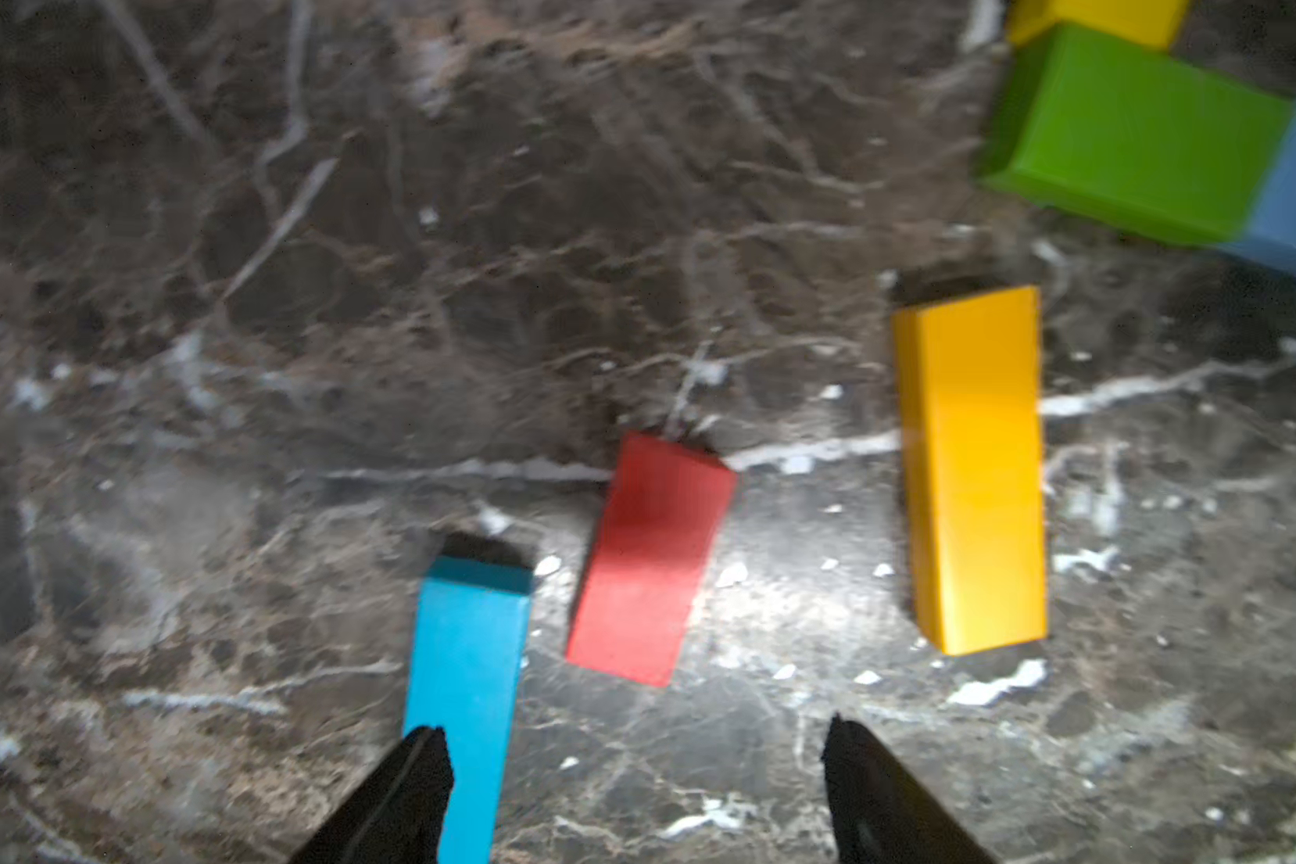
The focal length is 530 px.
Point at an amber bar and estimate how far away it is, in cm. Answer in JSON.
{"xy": [971, 471], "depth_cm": 13.5}
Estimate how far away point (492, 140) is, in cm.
13.0
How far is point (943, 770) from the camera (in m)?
0.172
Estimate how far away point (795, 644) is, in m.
0.161
